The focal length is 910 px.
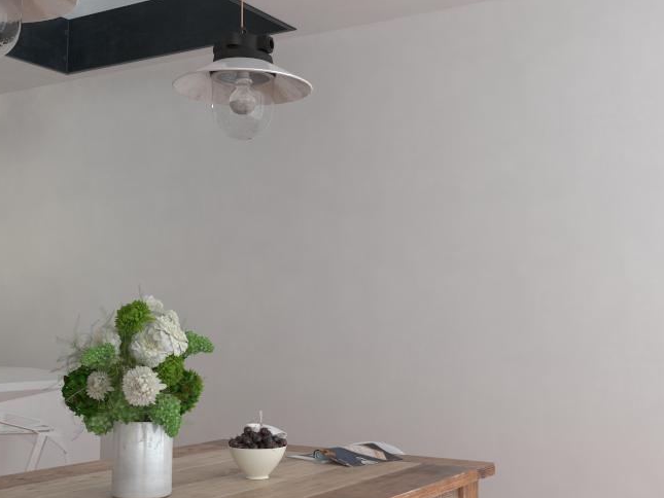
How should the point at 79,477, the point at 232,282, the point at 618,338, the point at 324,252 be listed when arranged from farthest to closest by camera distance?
1. the point at 232,282
2. the point at 324,252
3. the point at 618,338
4. the point at 79,477

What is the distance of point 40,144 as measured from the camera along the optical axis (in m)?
5.32

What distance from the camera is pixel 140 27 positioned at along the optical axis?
15.7 feet

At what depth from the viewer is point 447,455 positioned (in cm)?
385

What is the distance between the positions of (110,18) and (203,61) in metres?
0.62

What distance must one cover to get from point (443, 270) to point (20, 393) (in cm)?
187

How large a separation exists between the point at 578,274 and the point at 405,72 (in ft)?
3.94

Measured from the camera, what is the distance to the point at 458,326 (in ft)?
12.7

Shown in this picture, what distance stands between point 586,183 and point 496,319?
66 cm

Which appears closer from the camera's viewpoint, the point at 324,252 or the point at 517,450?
the point at 517,450

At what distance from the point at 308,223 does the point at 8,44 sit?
2.64 metres

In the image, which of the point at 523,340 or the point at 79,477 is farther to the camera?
the point at 523,340

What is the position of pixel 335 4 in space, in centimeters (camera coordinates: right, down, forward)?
(1, -106, 396)

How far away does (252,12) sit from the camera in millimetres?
4398

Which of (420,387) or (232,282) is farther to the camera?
(232,282)

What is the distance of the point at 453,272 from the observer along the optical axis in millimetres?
3894

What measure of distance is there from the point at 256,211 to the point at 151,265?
0.72 metres

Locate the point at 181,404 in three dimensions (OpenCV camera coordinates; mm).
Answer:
(-337, 350, 2052)

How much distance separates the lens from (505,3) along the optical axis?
386 cm

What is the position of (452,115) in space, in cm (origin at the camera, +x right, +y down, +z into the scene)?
(52, -58, 395)

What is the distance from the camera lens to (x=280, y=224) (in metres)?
4.39

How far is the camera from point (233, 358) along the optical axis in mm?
4473

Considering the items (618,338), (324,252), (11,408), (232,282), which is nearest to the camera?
(618,338)
